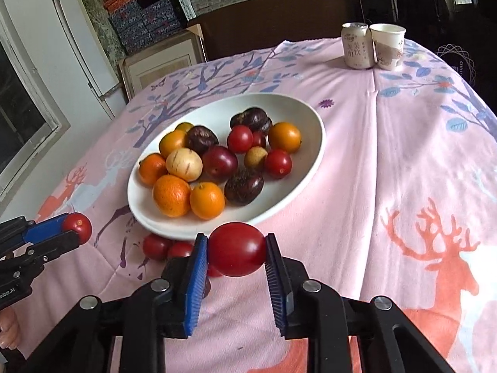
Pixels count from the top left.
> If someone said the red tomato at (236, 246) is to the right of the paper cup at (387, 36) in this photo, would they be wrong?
Yes
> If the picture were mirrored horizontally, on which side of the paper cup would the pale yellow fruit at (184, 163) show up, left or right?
Right
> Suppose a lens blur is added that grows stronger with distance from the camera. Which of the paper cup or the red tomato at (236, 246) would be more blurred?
The paper cup
